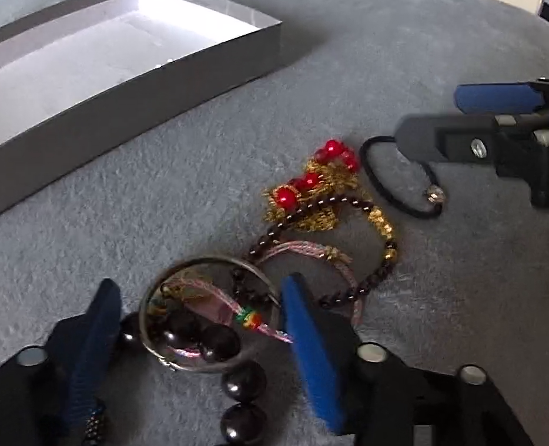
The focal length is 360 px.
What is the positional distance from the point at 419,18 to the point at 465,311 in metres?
0.395

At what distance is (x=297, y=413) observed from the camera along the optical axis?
0.362ft

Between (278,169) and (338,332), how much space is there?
0.108 m

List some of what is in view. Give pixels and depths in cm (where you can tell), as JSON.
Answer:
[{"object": "black hair tie", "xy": [398, 178]}, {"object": "metal bangle", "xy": [211, 319]}, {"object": "pink cord bracelet", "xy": [305, 248]}, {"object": "grey tray", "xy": [63, 137], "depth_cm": 14.7}]

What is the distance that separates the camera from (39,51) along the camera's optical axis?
247 millimetres

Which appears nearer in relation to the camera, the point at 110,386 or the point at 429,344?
the point at 110,386

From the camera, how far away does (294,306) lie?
0.106 meters

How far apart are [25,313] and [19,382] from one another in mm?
75

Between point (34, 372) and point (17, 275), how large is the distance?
3.44 inches

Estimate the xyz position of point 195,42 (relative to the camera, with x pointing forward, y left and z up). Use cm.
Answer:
(26.5, 6.0, 14.8)

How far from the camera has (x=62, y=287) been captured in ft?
0.418

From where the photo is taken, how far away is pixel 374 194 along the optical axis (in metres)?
0.180

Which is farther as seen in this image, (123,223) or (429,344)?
(123,223)

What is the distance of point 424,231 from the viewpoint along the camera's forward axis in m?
0.166

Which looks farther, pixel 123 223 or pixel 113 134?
pixel 113 134

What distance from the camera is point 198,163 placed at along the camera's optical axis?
0.180m

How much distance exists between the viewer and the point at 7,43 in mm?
223

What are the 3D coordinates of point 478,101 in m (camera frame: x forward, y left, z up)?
(0.191, -0.131, 0.071)
